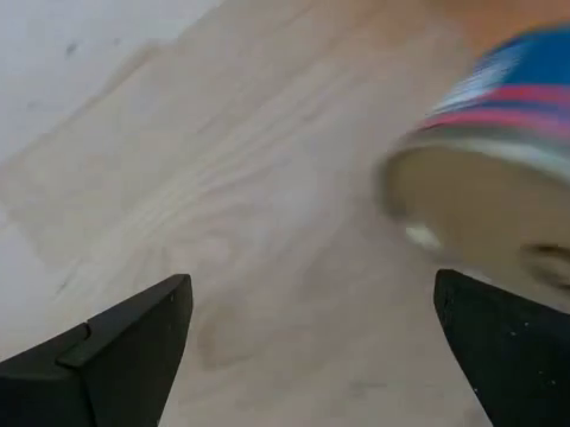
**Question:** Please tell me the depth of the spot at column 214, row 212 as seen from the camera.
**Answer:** 150 mm.

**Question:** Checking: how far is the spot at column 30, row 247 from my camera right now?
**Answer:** 151 mm.

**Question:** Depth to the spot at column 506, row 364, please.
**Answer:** 78 mm.

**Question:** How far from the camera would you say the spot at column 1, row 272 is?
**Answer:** 149 mm.

